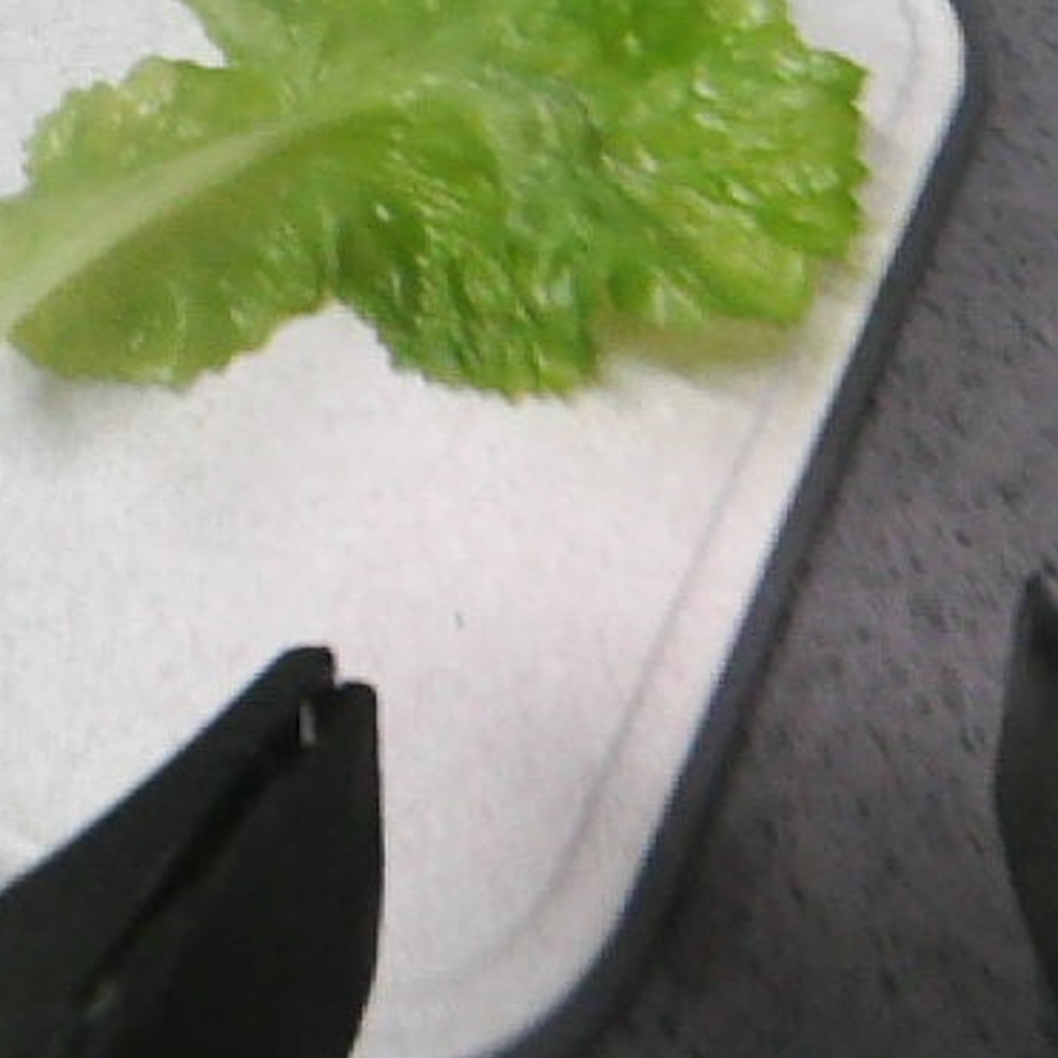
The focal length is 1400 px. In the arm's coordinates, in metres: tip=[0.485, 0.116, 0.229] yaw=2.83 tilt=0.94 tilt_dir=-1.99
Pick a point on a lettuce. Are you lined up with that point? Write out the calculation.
Lettuce: at (437, 172)
Spot straight below the gripper: (594, 954)
Gap right in the picture ≈ -0.030 m
Gap up in the picture ≈ 0.117 m
Picture right, in the arm's axes = (cos(yaw), sin(yaw)) = (cos(2.83), sin(2.83)) = (-0.952, 0.307)
Picture up, in the arm's axes = (-sin(yaw), cos(yaw)) = (-0.307, -0.952)
Move = gap right × picture right + gap up × picture up = -0.030 × (-0.952, 0.307) + 0.117 × (-0.307, -0.952) = (-0.007, -0.121) m
New position = tip + move = (0.485, 0.116) + (-0.007, -0.121) = (0.478, -0.005) m
Distance to move = √((-0.007)² + (-0.121)²) = 0.121 m
Lined up (within 0.02 m)? 0.121 ≥ 0.02, so no
